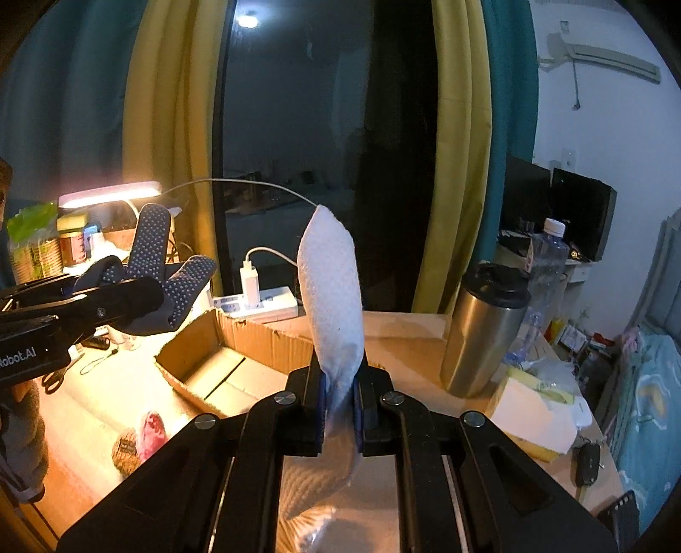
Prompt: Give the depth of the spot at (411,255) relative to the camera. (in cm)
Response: about 97.1 centimeters

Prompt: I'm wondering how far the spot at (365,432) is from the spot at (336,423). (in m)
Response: about 0.029 meters

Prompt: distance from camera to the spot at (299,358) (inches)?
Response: about 12.3 inches

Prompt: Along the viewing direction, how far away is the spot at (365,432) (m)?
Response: about 0.067 meters

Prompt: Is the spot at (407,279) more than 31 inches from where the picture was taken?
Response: yep

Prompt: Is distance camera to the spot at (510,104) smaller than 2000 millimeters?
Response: yep

